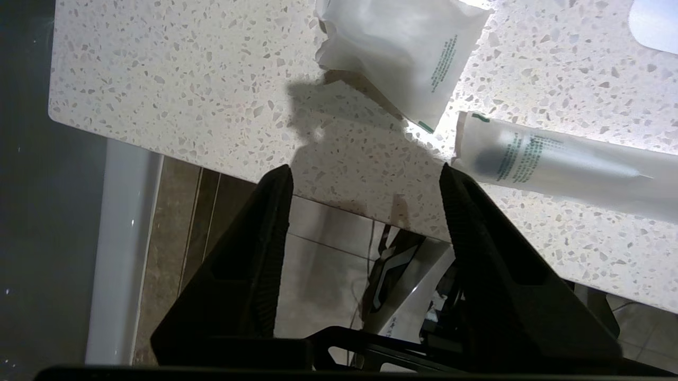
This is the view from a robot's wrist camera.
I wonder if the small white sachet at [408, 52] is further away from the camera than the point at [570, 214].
Nope.
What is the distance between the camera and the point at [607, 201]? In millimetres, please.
About 182 millimetres.
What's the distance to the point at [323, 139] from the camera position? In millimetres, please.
About 206 millimetres.
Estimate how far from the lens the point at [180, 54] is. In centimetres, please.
About 20.8 centimetres.
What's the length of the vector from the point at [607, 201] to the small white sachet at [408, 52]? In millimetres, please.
About 133 millimetres.
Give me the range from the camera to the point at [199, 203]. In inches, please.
About 21.0 inches.
